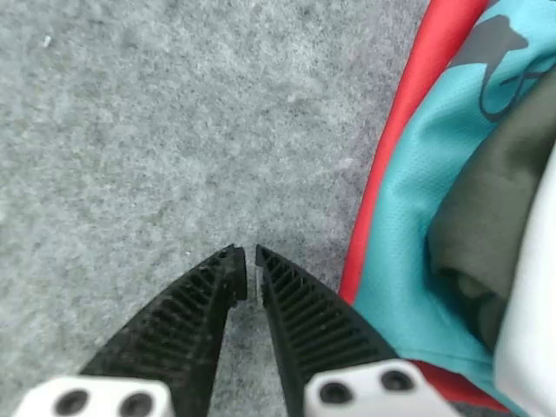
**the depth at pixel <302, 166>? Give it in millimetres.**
138

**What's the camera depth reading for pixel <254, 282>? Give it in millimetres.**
135

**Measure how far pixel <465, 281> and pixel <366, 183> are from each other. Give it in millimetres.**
55

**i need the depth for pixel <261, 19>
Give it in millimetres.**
138

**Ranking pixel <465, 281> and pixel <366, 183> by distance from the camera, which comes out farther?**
pixel <366, 183>

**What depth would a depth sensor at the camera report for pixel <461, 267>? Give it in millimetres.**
95

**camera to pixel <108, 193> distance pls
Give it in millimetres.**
127

